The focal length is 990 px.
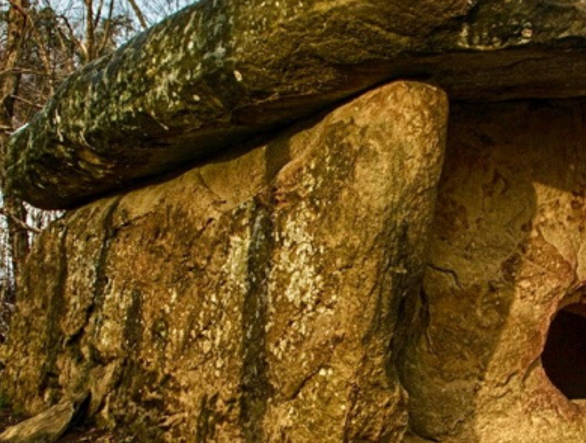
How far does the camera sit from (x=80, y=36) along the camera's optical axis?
10648 millimetres

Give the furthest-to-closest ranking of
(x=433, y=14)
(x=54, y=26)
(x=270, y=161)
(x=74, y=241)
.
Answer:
1. (x=54, y=26)
2. (x=74, y=241)
3. (x=270, y=161)
4. (x=433, y=14)

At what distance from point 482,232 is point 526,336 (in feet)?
1.54

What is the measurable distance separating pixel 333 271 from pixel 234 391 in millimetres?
717

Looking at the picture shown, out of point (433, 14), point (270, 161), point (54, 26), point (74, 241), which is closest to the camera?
point (433, 14)

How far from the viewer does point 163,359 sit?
4.33 meters

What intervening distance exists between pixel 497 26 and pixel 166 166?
1973 mm

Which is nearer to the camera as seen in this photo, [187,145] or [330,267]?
[330,267]

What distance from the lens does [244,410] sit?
3783mm

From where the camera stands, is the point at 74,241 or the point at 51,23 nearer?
the point at 74,241

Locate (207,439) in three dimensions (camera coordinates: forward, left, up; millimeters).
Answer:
(3972, 343, -873)

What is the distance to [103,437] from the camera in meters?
4.59

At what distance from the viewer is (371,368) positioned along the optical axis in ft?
11.2

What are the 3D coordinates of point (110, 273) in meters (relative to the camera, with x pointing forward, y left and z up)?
(4.85, 0.88, -0.25)

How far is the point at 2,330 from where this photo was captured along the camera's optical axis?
766cm

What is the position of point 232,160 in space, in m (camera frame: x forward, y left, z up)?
(4.21, 0.25, 0.26)

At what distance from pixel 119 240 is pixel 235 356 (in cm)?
123

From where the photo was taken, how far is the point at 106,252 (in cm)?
493

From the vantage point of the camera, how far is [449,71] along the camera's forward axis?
11.3 feet

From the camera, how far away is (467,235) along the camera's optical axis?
4072 mm

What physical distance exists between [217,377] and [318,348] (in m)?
0.65

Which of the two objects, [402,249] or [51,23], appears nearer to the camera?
[402,249]

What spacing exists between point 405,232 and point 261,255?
2.14ft
